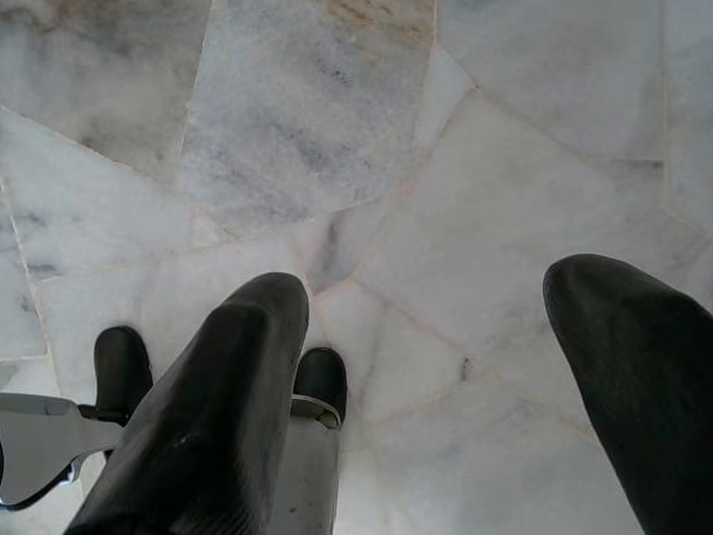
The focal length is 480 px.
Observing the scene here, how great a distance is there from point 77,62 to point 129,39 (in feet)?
0.257

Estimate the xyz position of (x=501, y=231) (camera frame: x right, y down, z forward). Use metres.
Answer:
(0.193, -0.047, 0.633)

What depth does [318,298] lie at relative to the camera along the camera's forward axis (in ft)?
2.097

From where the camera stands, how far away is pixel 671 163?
2.066 ft

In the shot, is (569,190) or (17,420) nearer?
(17,420)

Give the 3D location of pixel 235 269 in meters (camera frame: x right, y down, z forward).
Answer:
(-0.164, 0.003, 0.642)

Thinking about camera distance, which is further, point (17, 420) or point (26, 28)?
point (26, 28)

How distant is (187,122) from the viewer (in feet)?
2.109

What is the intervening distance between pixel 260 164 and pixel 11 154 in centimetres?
34.6

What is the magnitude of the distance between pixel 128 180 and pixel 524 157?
0.536 metres

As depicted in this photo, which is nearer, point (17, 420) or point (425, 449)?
point (17, 420)

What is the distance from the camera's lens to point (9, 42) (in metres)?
0.648

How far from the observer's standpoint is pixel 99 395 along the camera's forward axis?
59.0 centimetres

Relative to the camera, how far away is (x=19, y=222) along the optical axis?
2.118 feet

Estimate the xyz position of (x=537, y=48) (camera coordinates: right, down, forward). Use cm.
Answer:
(24.2, -29.2, 63.3)

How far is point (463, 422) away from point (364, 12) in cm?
56.7

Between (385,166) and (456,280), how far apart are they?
0.181 metres

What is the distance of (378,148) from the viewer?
2.091ft

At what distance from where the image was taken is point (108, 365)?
1.997ft

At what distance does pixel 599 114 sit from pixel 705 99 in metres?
0.140

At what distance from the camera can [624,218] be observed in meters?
0.631
